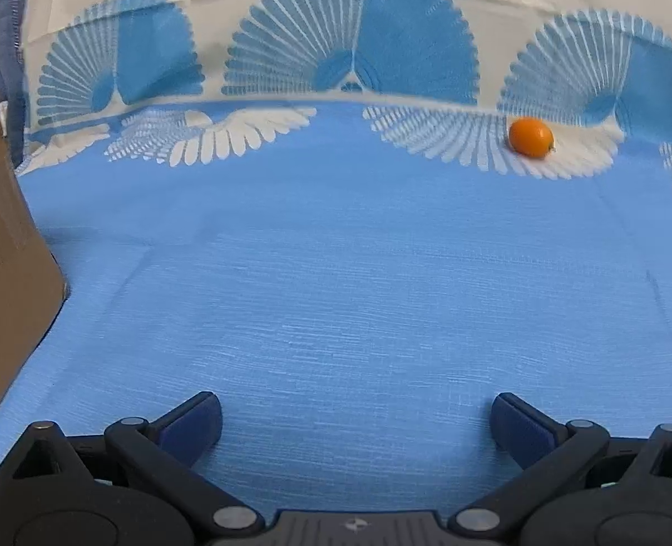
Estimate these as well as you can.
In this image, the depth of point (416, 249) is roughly 22.2 cm.
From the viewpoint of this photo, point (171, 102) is 43.6 cm away.
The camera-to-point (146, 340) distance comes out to 18.2 cm.
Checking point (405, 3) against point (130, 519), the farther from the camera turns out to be point (405, 3).
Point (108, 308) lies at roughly 20.4 cm from the camera.
